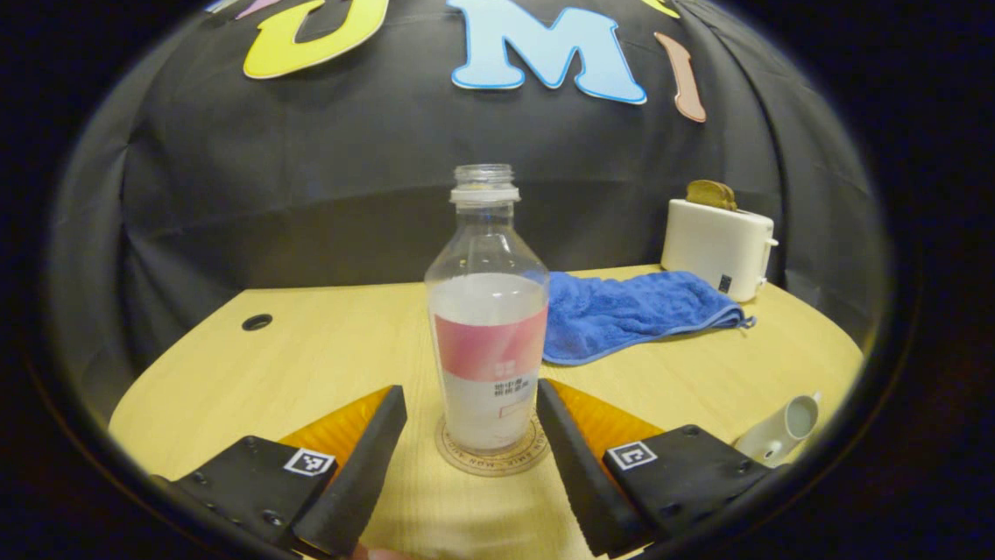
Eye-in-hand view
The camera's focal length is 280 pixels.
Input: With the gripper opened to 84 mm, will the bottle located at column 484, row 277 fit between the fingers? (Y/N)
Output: Y.
